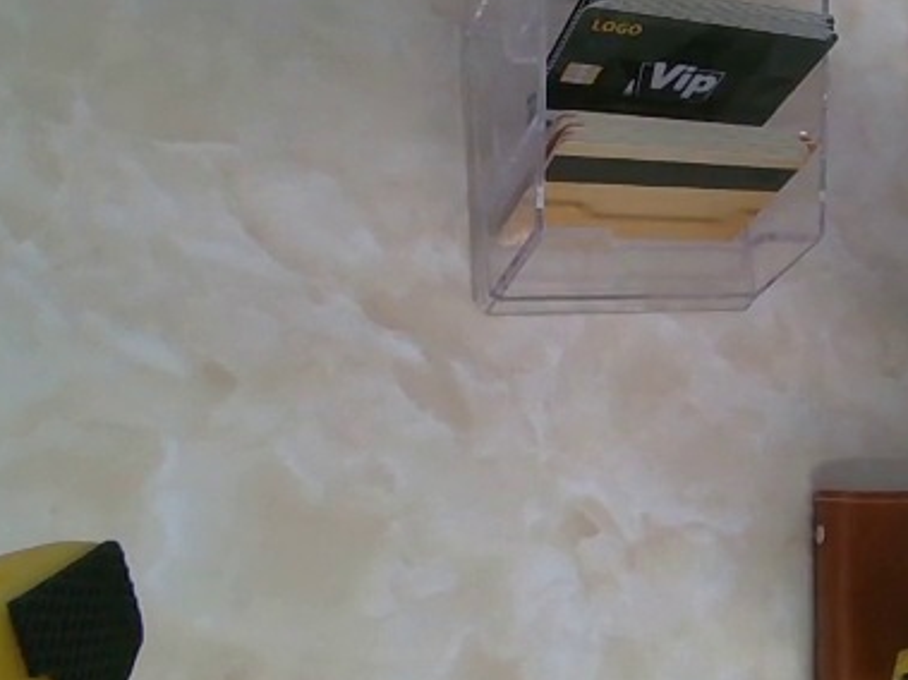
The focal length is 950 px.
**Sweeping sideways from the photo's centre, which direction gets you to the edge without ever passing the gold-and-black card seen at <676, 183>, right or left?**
Left

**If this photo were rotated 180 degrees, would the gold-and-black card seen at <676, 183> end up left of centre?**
Yes

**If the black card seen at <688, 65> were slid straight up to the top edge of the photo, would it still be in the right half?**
Yes

